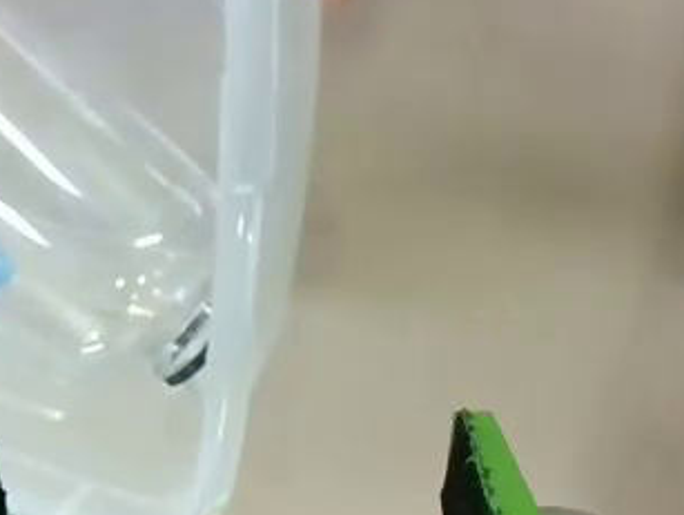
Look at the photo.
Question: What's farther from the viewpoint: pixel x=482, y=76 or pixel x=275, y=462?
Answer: pixel x=275, y=462

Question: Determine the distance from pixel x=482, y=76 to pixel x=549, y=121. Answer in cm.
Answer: 3.6 cm

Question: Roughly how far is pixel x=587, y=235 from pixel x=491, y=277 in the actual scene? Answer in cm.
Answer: 5.1 cm

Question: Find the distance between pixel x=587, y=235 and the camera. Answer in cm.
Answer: 36.5 cm

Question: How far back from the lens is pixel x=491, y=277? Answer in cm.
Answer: 38.6 cm

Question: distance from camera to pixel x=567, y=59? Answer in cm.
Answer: 34.2 cm

